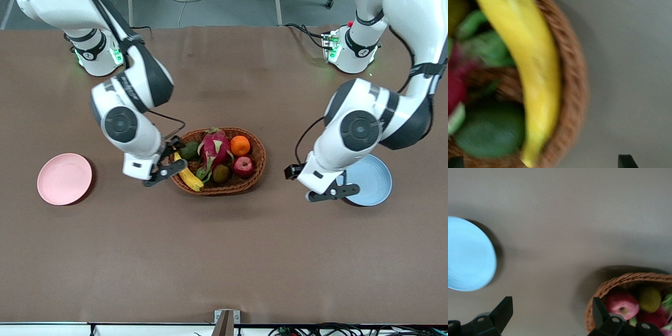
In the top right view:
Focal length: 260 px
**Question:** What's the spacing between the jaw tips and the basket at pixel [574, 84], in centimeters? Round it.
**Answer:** 10 cm

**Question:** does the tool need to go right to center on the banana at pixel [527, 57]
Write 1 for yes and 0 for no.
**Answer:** 0

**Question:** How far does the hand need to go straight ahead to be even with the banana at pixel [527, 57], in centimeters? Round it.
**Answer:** 8 cm

